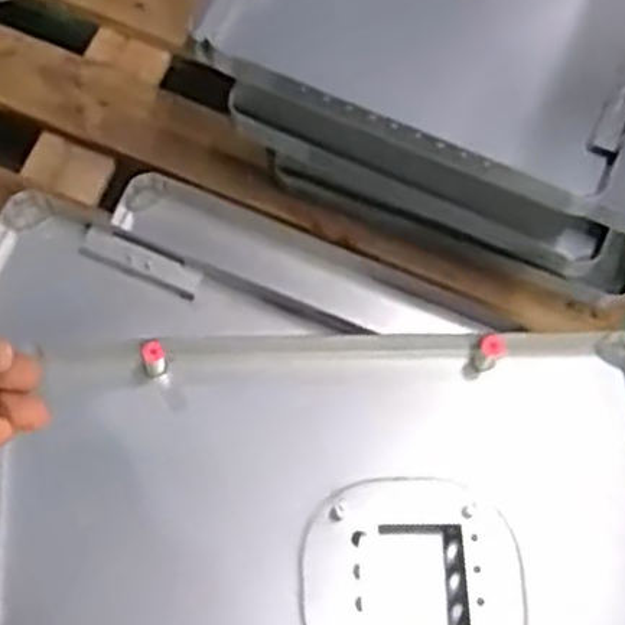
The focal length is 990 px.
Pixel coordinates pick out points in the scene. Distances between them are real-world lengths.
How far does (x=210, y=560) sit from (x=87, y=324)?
20.1 centimetres

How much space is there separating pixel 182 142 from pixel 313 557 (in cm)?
47.1

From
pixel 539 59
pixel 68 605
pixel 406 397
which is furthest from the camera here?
pixel 539 59

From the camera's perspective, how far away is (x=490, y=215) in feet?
2.92

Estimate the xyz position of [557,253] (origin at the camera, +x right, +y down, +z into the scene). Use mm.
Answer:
(207, -47, 881)

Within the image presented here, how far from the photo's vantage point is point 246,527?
0.68m

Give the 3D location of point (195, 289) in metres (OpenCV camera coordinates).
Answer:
(-0.089, -0.017, 0.750)

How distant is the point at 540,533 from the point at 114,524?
29.5cm

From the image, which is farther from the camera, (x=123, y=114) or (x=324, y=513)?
(x=123, y=114)

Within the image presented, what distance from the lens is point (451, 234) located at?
3.005 ft

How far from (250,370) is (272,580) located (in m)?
0.15

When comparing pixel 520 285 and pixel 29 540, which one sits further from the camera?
pixel 520 285

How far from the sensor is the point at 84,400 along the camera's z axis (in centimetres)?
69.1

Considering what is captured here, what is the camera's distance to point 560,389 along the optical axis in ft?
2.39

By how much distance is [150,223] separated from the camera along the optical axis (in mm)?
807

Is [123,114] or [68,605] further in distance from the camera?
[123,114]

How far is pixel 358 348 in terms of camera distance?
0.73m

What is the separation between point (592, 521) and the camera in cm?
70.5

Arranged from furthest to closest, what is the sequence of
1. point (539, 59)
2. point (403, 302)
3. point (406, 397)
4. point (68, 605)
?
1. point (539, 59)
2. point (403, 302)
3. point (406, 397)
4. point (68, 605)

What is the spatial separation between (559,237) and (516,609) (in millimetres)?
351

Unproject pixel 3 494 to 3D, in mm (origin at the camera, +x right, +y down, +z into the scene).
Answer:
(-211, 123, 652)

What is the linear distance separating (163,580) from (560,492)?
28.4 cm

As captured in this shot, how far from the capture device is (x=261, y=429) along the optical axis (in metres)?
0.70
